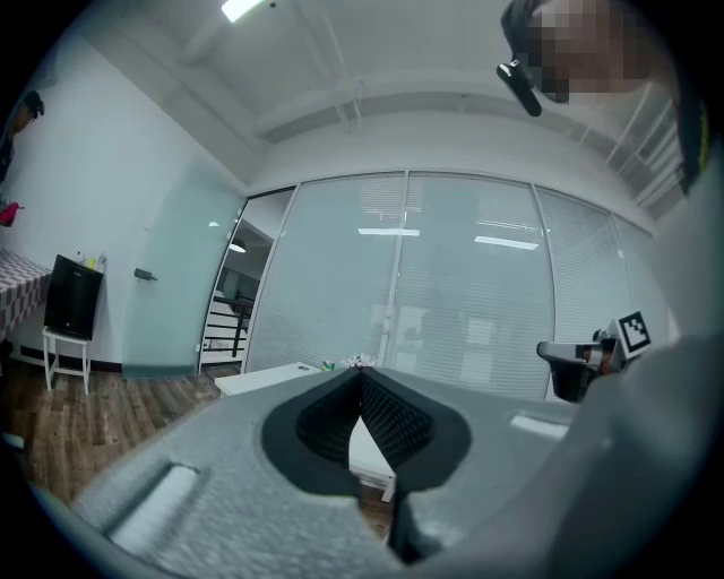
Find any table. Give the pixel, then the depth in feet. If something is missing from the image, reply "skip".
Answer:
(x=283, y=373), 2.5 feet
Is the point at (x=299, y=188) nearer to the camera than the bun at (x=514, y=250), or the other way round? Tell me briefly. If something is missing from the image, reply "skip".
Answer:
skip
